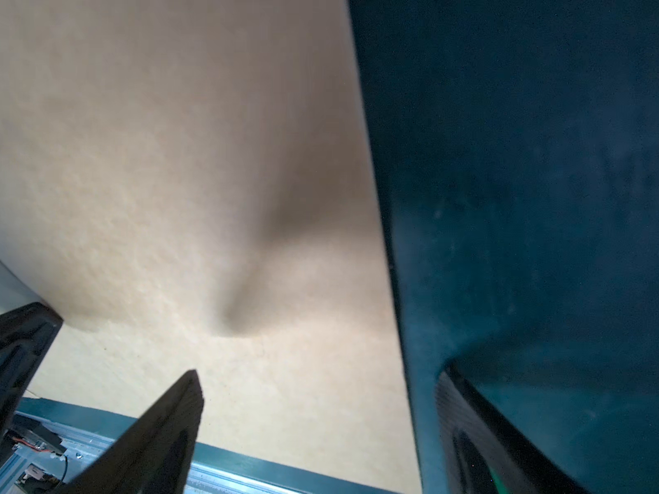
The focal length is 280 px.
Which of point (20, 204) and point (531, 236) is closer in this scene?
point (531, 236)

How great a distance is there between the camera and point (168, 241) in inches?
3.52

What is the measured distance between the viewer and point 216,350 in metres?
0.123

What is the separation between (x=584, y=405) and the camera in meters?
0.092

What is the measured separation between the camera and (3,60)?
62 mm

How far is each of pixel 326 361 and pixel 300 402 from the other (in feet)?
0.125

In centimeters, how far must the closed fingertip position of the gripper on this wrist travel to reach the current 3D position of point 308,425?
6.2

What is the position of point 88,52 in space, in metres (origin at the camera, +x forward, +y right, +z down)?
(0.058, -0.055, -0.042)

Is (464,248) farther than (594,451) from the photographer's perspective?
No

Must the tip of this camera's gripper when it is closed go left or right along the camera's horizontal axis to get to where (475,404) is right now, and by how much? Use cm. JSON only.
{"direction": "right", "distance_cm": 4.6}

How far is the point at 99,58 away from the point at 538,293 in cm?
11.7

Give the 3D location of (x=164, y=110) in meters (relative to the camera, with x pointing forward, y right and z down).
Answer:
(0.063, -0.040, -0.031)

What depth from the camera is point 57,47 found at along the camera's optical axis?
5.8 cm

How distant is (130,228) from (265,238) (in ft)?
0.160

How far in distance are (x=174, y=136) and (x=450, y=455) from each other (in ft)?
0.387

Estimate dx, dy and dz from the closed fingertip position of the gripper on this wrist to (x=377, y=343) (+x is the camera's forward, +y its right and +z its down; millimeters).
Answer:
(-1, 21, -15)

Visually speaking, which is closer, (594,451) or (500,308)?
(500,308)

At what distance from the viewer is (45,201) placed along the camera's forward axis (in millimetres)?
90

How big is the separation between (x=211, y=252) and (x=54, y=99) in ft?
0.179

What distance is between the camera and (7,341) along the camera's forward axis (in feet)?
0.395

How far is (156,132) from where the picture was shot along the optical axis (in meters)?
0.067

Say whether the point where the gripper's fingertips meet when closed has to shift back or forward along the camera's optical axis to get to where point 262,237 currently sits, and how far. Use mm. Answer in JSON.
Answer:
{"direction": "back", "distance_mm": 17}

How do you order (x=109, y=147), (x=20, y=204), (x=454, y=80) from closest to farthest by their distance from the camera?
1. (x=454, y=80)
2. (x=109, y=147)
3. (x=20, y=204)

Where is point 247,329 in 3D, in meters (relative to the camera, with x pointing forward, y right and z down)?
(0.109, -0.033, 0.030)

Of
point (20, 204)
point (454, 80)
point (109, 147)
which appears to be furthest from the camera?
point (20, 204)

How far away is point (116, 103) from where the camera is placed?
64 mm
